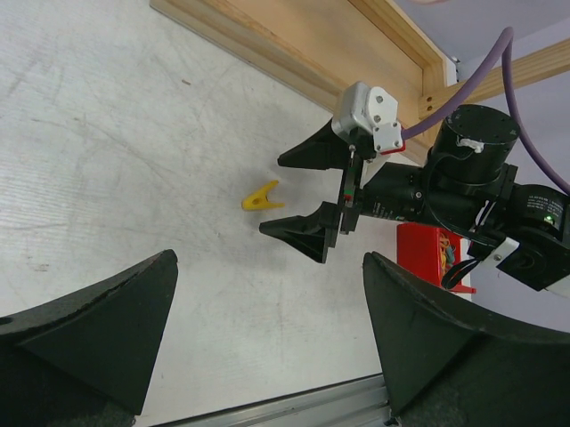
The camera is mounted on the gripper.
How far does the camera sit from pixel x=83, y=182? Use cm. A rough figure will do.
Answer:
30
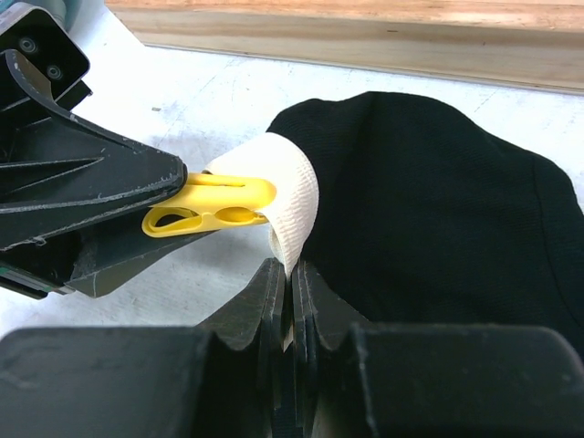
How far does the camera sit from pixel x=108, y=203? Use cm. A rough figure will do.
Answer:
12
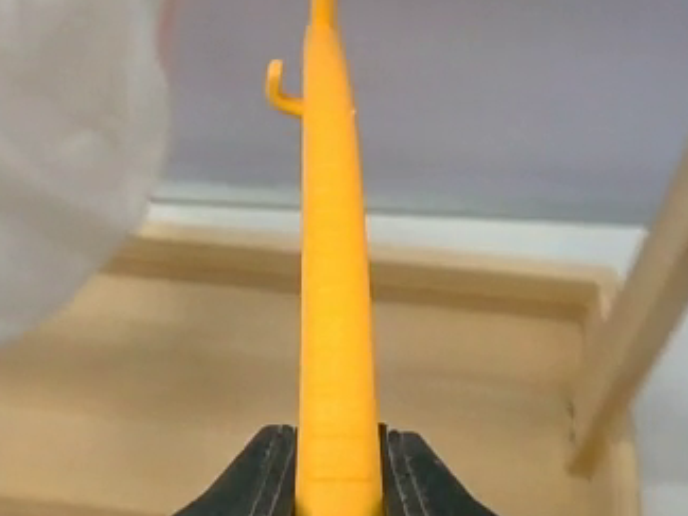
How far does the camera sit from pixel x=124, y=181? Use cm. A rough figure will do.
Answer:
45
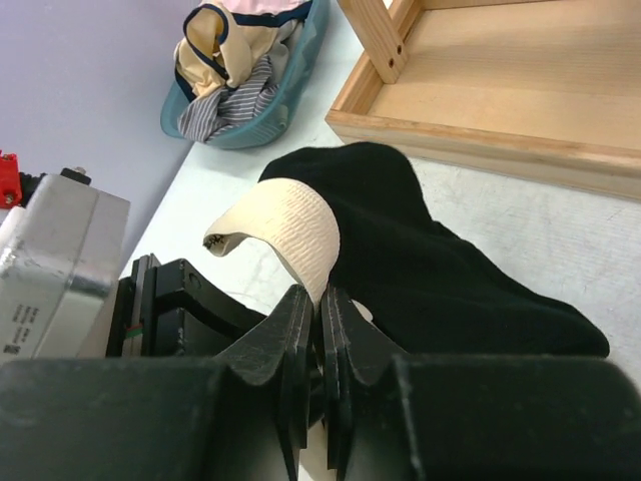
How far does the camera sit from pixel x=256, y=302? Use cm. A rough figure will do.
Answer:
50
